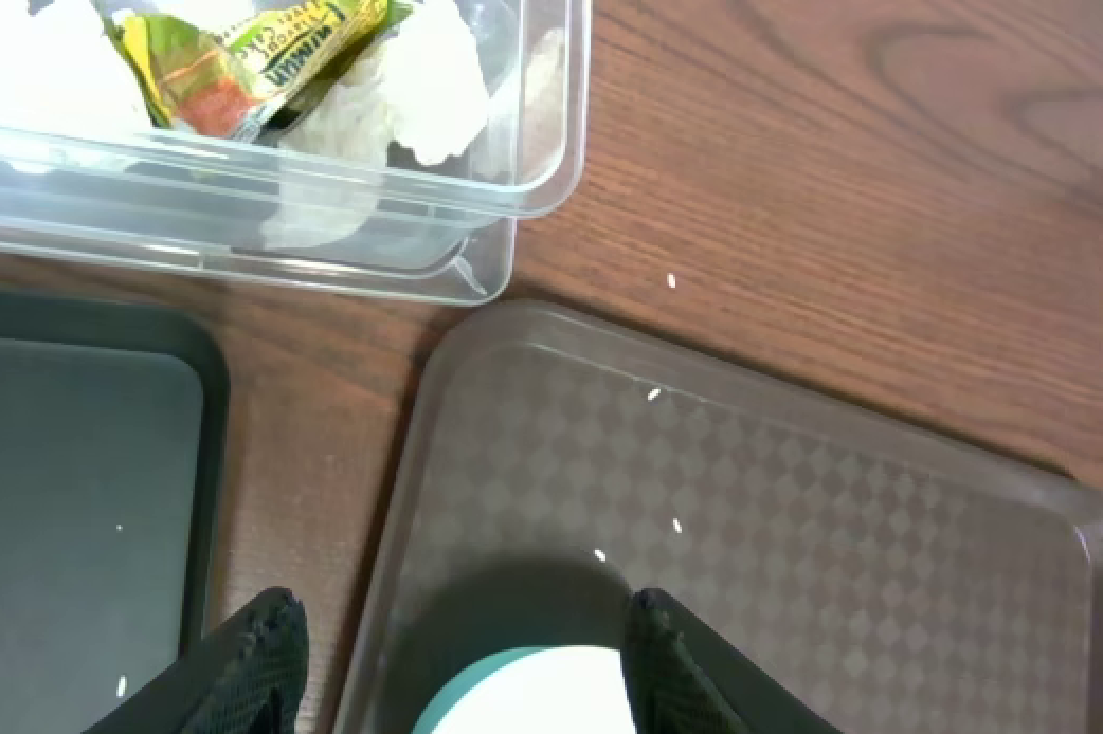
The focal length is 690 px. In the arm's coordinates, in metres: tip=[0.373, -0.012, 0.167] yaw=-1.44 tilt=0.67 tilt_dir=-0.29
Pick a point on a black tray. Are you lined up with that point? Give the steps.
Black tray: pixel (1, 419)
Spot straight below the gripper: (314, 534)
Gap right in the image ≈ -0.106 m
Gap up in the image ≈ 0.039 m
Image right, in the arm's axes = (cos(yaw), sin(yaw)) = (cos(-1.44), sin(-1.44)) = (0.130, -0.991)
Image up, in the arm's axes = (-sin(yaw), cos(yaw)) = (0.991, 0.130)
Move = gap right * image right + gap up * image up = -0.106 * (0.130, -0.991) + 0.039 * (0.991, 0.130) = (0.025, 0.110) m
Goal = tip + move = (0.373, -0.012) + (0.025, 0.110) = (0.398, 0.098) m
Length of the move = sqrt(0.025^2 + 0.110^2) = 0.113 m
Lined up (within 0.02 m)? 0.113 >= 0.02, so no
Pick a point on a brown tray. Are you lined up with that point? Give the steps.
Brown tray: pixel (905, 567)
Spot straight below the gripper: (314, 534)
Gap right in the image ≈ 0.288 m
Gap up in the image ≈ -0.021 m
Image right, in the arm's axes = (cos(yaw), sin(yaw)) = (cos(-1.44), sin(-1.44)) = (0.130, -0.991)
Image up, in the arm's axes = (-sin(yaw), cos(yaw)) = (0.991, 0.130)
Move = gap right * image right + gap up * image up = 0.288 * (0.130, -0.991) + (-0.021) * (0.991, 0.130) = (0.017, -0.288) m
Goal = tip + move = (0.373, -0.012) + (0.017, -0.288) = (0.390, -0.300) m
Length of the move = sqrt(0.017^2 + (-0.288)^2) = 0.289 m
Lined up (within 0.02 m)? 0.289 >= 0.02, so no
